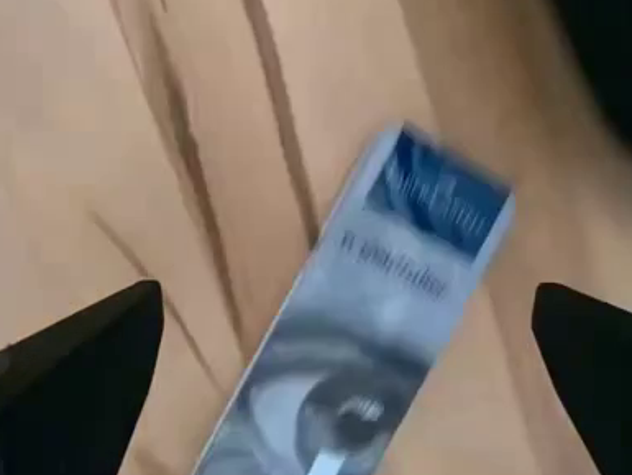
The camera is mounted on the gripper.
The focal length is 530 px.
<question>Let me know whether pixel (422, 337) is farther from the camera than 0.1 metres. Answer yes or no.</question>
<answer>yes</answer>
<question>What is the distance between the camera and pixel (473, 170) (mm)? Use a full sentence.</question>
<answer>Pixel (473, 170) sits 181 millimetres from the camera.</answer>
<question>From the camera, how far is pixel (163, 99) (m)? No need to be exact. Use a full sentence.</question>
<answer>Pixel (163, 99) has a depth from the camera of 0.16 metres.</answer>
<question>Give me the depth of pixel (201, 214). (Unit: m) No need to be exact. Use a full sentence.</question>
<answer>Pixel (201, 214) appears at a camera distance of 0.17 metres.</answer>
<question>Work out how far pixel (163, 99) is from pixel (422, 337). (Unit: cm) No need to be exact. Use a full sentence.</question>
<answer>Measured in 3D, the distance from pixel (163, 99) to pixel (422, 337) is 12 centimetres.</answer>
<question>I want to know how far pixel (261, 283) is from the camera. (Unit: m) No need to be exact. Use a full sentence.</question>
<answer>The camera is separated from pixel (261, 283) by 0.18 metres.</answer>
